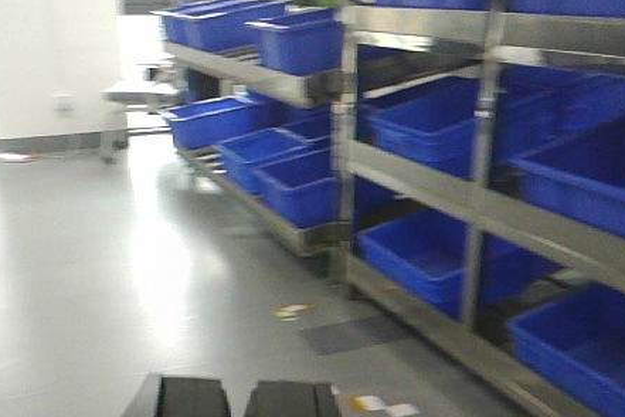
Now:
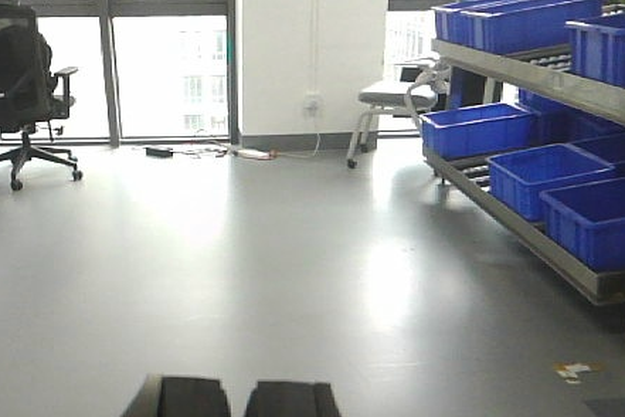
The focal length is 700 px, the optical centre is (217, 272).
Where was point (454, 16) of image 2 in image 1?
[174, 19]
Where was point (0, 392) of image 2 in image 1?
out of view
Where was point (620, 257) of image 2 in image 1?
[316, 215]
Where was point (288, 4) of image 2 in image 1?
[24, 9]
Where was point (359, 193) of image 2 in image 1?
[119, 186]
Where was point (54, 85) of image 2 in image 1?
out of view
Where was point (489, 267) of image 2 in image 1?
[230, 238]
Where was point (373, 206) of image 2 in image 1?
[133, 197]
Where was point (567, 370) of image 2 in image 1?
[287, 311]
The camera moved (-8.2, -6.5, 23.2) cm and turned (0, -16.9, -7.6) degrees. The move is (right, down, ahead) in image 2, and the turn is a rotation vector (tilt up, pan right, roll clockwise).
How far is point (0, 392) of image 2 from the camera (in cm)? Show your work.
Same point in image 1: out of view, so can't triangulate
Depth by eye ≈ 197.3 cm
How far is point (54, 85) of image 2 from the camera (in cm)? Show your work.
Same point in image 1: out of view, so can't triangulate
Depth by eye ≈ 404.2 cm
